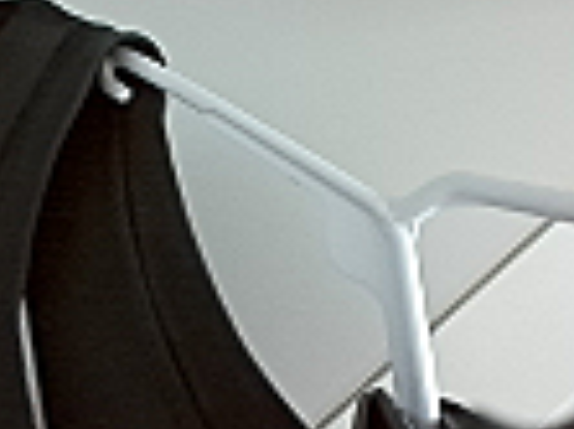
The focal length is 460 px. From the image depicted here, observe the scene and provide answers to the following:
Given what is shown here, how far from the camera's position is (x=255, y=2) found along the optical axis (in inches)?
14.39

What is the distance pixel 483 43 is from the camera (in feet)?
1.156

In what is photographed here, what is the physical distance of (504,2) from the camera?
34.3cm

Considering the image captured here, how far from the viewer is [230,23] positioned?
0.366 m

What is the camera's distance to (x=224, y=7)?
14.46 inches

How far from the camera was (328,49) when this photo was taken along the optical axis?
36.6cm

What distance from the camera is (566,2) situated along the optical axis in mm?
340

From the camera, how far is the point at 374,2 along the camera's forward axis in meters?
0.355

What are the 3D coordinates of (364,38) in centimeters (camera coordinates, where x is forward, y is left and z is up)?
(35.9, -6.1, 13.7)

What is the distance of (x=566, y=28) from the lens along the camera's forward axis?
34.2cm
